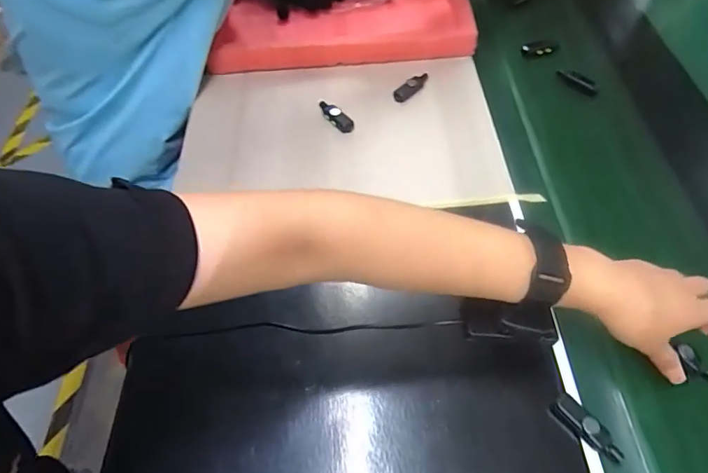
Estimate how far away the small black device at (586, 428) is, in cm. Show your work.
Edges: (553, 401), (622, 460)
True size ~ 6.9 cm
Size in pixels = sqrt((622 - 553)**2 + (460 - 401)**2) = 91 px
Focal length ~ 490 px
Depth = focal length * true size / size in pixels = 490 * 6.9 / 91 = 37.2 cm
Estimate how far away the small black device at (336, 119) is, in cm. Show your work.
Edges: (319, 101), (352, 130)
True size ~ 5.4 cm
Size in pixels = sqrt((352 - 319)**2 + (130 - 101)**2) = 44 px
Depth = focal length * true size / size in pixels = 490 * 5.4 / 44 = 60.1 cm
